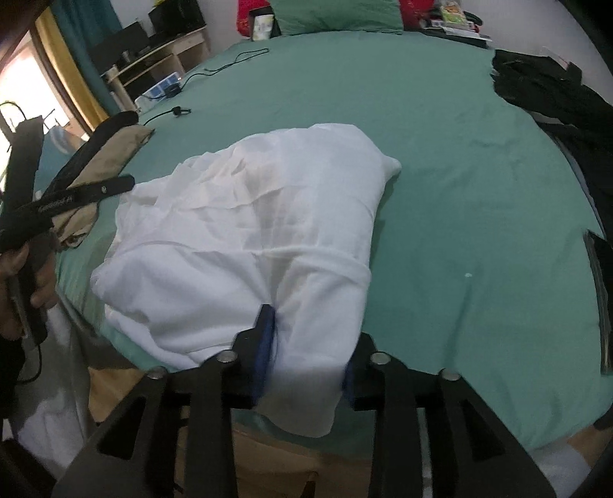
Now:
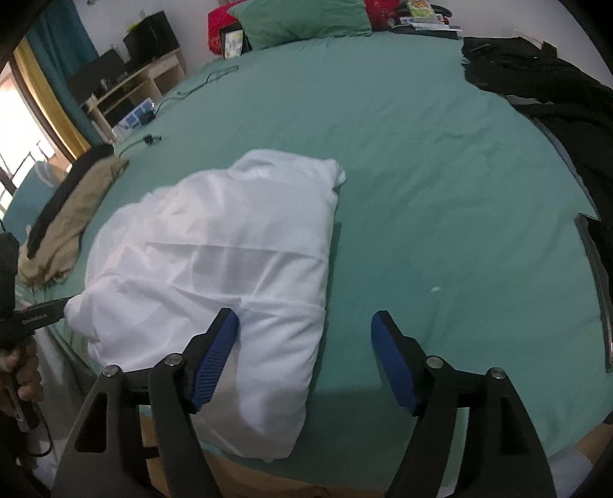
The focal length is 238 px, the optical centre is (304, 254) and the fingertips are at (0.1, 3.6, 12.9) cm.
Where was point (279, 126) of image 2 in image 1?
[317, 111]
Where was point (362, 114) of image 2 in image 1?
[400, 111]
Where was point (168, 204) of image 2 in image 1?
[221, 167]
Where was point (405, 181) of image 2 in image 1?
[442, 178]
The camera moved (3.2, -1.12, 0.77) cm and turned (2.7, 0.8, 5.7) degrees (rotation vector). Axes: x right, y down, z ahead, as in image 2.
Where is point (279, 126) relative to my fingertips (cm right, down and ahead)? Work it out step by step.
In image 1: (317, 111)
Lens distortion: too large to triangulate
Depth: about 27.9 cm
Right of the camera: about -3.3 cm
Down from the camera: about -16.9 cm
From the fingertips = (right, down, depth) - fingertips = (-3.3, -16.9, 27.9) - (0.1, 3.6, 12.9) = (-3.4, -20.5, 15.0) cm
Is that point where the fingertips would close? no
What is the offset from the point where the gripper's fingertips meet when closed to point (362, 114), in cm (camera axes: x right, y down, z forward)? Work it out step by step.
In image 1: (400, 111)
Lens distortion: too large to triangulate
Depth: about 25.4 cm
Right of the camera: about 7.3 cm
Down from the camera: about -17.6 cm
From the fingertips = (right, down, depth) - fingertips = (7.3, -17.6, 25.4) - (0.1, 3.6, 12.9) = (7.2, -21.2, 12.5) cm
Is that point where the fingertips would close? no
